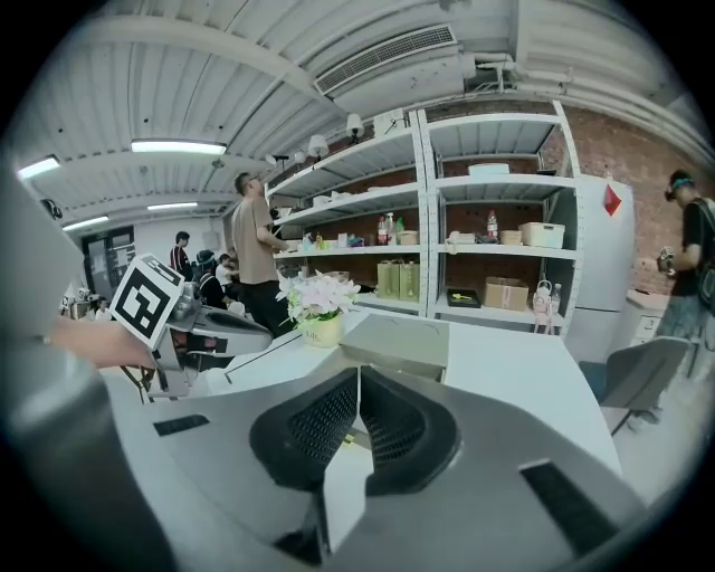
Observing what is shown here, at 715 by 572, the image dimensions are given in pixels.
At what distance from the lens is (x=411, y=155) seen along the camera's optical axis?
4.202 feet

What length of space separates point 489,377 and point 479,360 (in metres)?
0.057

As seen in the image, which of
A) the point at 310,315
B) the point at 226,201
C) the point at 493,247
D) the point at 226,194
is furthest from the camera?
the point at 226,201

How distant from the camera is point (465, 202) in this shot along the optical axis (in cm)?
131.8

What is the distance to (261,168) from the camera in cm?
260.8

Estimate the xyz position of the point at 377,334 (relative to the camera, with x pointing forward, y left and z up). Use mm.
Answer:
(406, -44, -120)

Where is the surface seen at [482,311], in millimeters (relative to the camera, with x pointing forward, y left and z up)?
(949, -795, -164)

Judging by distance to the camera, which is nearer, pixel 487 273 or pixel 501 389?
pixel 501 389

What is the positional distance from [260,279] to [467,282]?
179.0 cm

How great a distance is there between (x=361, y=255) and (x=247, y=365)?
70.81 inches

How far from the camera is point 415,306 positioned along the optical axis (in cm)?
121.5

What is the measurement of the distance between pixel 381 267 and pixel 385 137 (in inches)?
39.09

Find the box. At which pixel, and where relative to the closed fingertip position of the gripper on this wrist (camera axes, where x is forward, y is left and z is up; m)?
[407,341], offset (0.258, -0.116, -0.073)

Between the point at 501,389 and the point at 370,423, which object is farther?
the point at 501,389

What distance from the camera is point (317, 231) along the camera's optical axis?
2.340m

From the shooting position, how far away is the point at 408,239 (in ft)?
3.744

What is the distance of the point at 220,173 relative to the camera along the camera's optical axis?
8.380ft

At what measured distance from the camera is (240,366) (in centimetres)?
35.4
